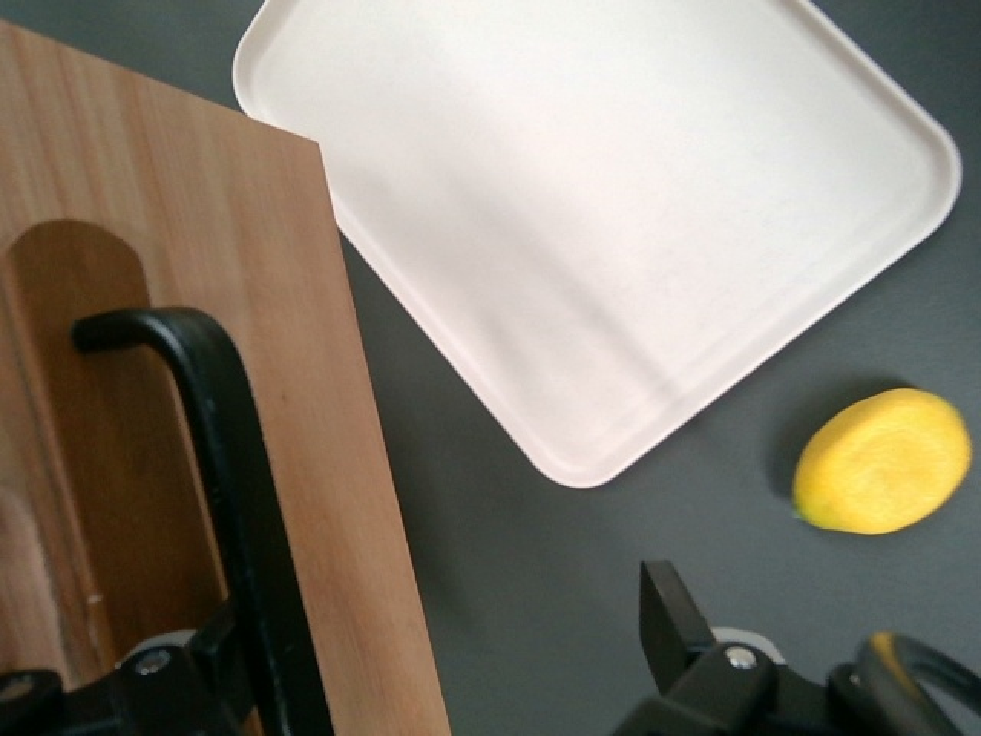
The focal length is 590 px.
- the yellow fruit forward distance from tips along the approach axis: 12.9 centimeters
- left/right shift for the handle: left: 3.9 centimeters
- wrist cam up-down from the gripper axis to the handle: up: 4.5 centimeters
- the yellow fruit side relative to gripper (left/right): right
